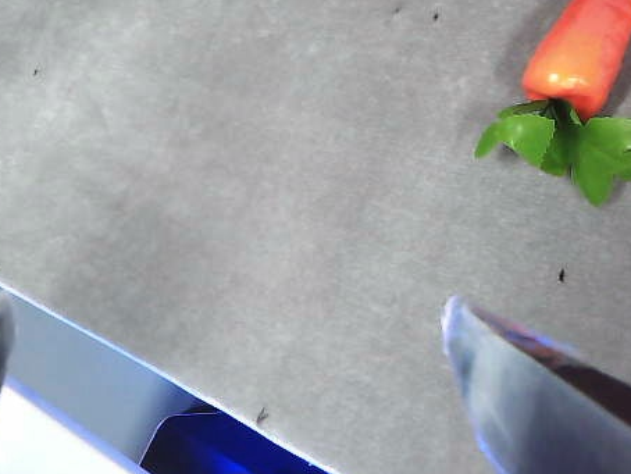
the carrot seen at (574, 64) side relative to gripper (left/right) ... right
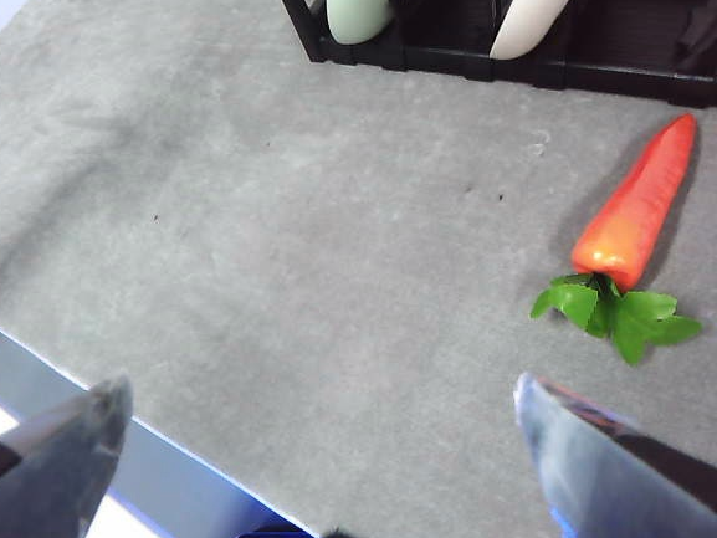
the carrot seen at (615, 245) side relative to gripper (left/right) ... right
